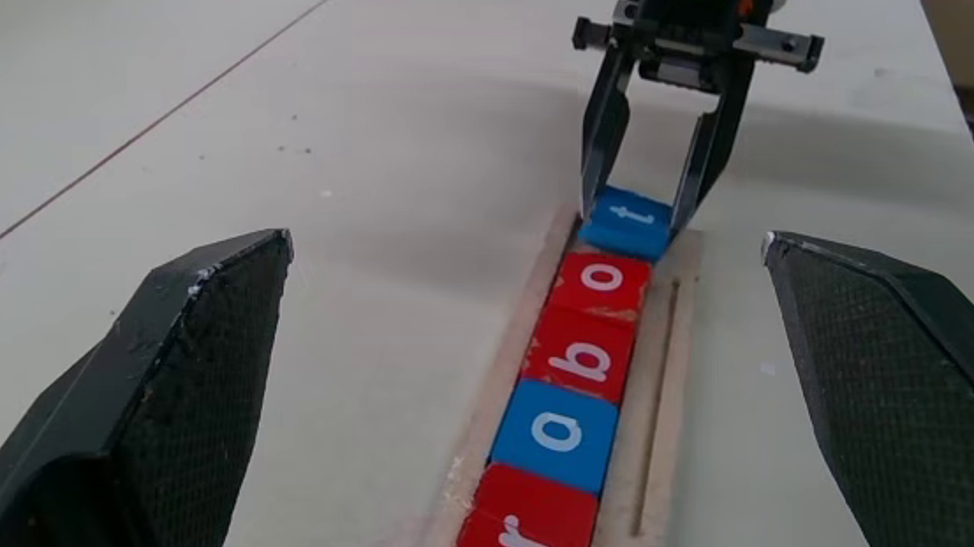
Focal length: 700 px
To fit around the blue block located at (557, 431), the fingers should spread 3.1 cm.
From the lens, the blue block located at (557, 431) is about 20.1 cm away.
